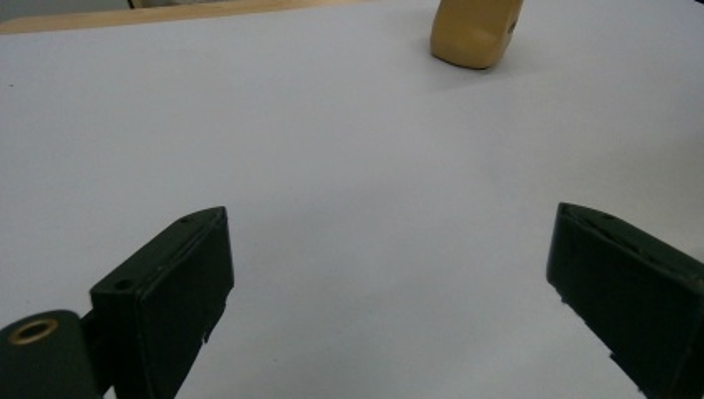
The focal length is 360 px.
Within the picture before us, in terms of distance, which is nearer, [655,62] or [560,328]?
[560,328]

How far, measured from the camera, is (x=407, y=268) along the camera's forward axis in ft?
0.571

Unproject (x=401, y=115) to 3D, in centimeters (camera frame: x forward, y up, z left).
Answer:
(25.9, 6.0, -3.6)

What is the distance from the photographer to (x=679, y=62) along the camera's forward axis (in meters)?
0.348

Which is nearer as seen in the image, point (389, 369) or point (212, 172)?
point (389, 369)

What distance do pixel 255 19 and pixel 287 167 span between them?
0.220m

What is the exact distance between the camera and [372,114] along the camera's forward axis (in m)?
0.258

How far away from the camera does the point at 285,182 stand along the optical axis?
0.208m

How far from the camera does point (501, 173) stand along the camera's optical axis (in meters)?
0.223

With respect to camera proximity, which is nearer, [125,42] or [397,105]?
[397,105]

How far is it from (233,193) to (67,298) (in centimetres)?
8.6

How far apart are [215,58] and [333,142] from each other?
14.3 centimetres

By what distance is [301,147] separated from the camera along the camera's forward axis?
0.229 m

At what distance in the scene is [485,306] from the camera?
0.163m

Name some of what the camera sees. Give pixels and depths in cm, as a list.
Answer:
- cup [477,33]: 28.8 cm

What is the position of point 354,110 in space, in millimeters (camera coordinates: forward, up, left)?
(260, 64, -3)

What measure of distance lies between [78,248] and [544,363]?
215 millimetres

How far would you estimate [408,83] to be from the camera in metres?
0.289
